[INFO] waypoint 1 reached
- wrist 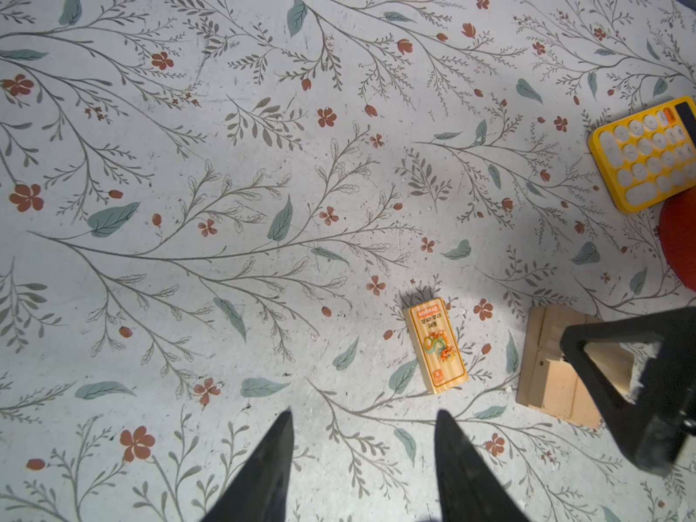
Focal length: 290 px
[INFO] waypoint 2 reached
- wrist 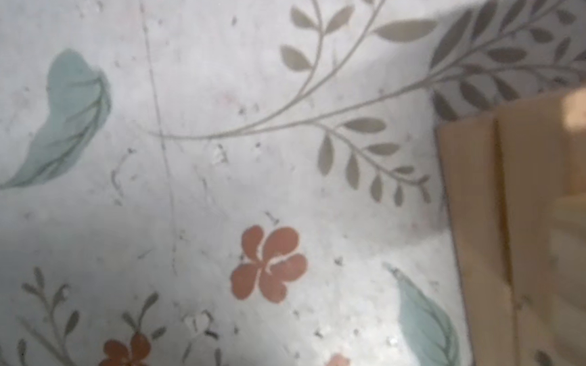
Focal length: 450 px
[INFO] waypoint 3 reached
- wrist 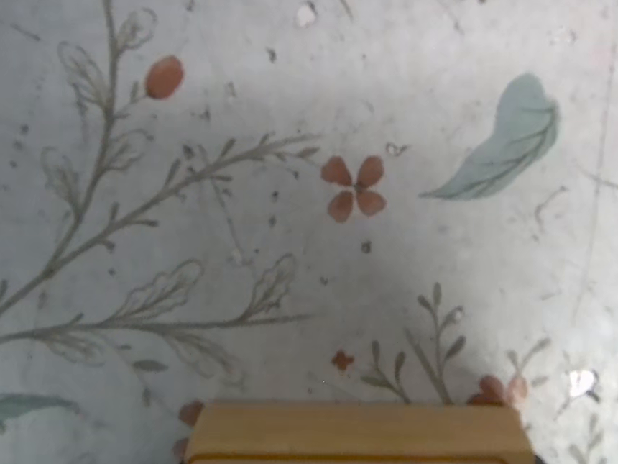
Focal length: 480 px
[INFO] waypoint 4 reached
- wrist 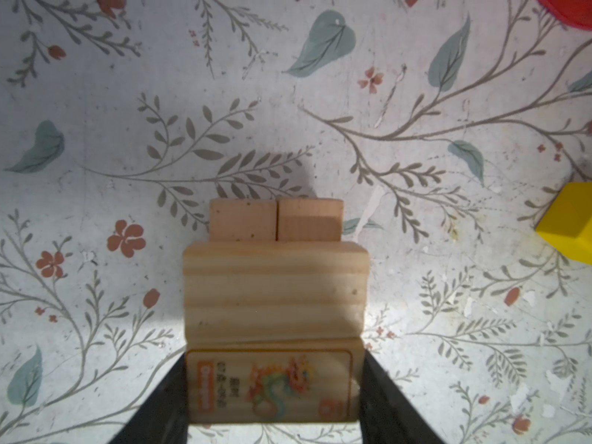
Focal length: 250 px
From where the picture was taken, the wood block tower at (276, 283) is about 7.9 cm away.
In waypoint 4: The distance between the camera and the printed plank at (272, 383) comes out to 8.4 cm.
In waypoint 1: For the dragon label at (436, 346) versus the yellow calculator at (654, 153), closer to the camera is the dragon label.
